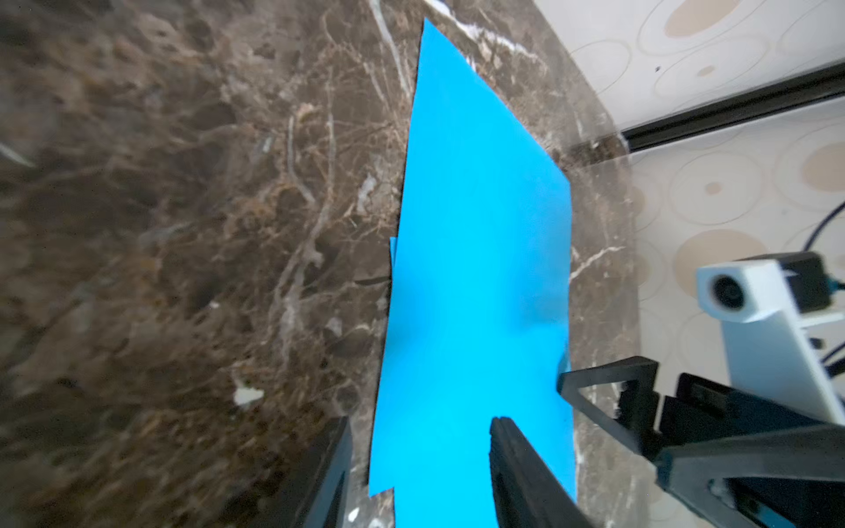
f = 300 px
Prompt: distance gripper fingertips→the blue sheet near (479, 294)?
Response: 0.081 metres

